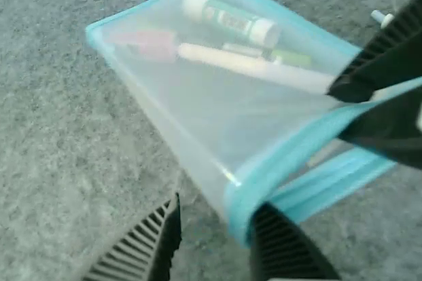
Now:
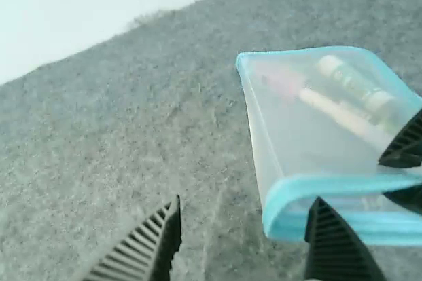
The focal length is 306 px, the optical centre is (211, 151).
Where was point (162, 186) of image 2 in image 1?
[113, 151]
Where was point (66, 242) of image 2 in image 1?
[1, 224]
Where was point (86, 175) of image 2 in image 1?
[19, 141]
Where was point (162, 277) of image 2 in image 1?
on the gripper
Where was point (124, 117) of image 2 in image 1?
[60, 64]
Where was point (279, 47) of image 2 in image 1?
out of view
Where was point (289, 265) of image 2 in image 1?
hidden
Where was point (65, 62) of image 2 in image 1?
out of view
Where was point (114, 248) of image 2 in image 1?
on the gripper
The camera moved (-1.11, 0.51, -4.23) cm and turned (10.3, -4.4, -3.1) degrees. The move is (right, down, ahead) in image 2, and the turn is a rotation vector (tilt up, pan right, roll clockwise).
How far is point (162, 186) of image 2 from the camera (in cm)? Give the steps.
In image 1: (113, 151)
Lens distortion: small
With the camera's turn undone = (113, 151) rotated by (-10.3, 4.4, 3.1) degrees = (136, 201)
Parallax in x = 136 - 162 = -26 px
Pixels from centre = 136 - 211 = -75 px
Depth = (focal length * move right - pixels from centre * move ahead) / parallax = (306 * (-1.11) - (-75) * (-4.23)) / (-26) = (-339.66 - 317.25) / (-26) = -656.91 / (-26) = 25.3 cm
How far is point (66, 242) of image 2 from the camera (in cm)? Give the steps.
In image 1: (1, 224)
Lens distortion: small
With the camera's turn undone = (1, 224) rotated by (-10.3, 4.4, 3.1) degrees = (18, 269)
Parallax in x = 18 - 66 = -48 px
Pixels from centre = 18 - 211 = -193 px
Depth = (focal length * move right - pixels from centre * move ahead) / parallax = (306 * (-1.11) - (-193) * (-4.23)) / (-48) = (-339.66 - 816.39) / (-48) = -1156.05 / (-48) = 24.1 cm
